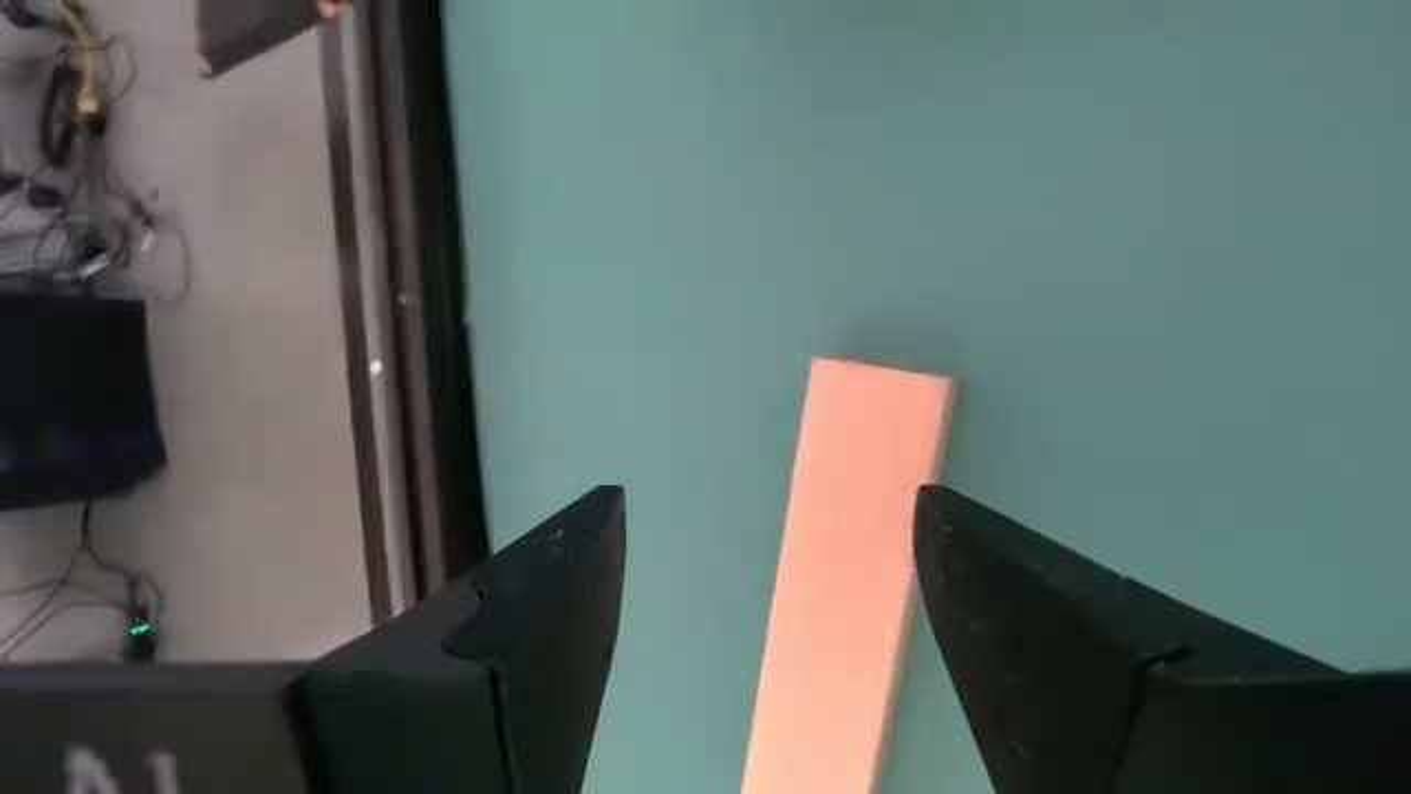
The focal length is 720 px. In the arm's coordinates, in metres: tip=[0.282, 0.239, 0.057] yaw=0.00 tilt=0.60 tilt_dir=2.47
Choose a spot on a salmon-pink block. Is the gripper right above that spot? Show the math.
Salmon-pink block: at (849, 576)
Where the gripper would land: (861, 496)
Offset right in the image: about -0.003 m
Offset up in the image: about -0.017 m
Image right, in the arm's axes = (cos(yaw), sin(yaw)) = (cos(0.00), sin(0.00)) = (1.000, 0.000)
Image up, in the arm's axes = (-sin(yaw), cos(yaw)) = (0.000, 1.000)
Move = offset right * image right + offset up * image up = -0.003 * (1.000, 0.000) + (-0.017) * (0.000, 1.000) = (-0.003, -0.017) m
Goal = tip + move = (0.282, 0.239) + (-0.003, -0.017) = (0.279, 0.222) m
Distance to move = sqrt((-0.003)^2 + (-0.017)^2) = 0.017 m
Lined up (within 0.02 m)? 0.017 < 0.02, so yes
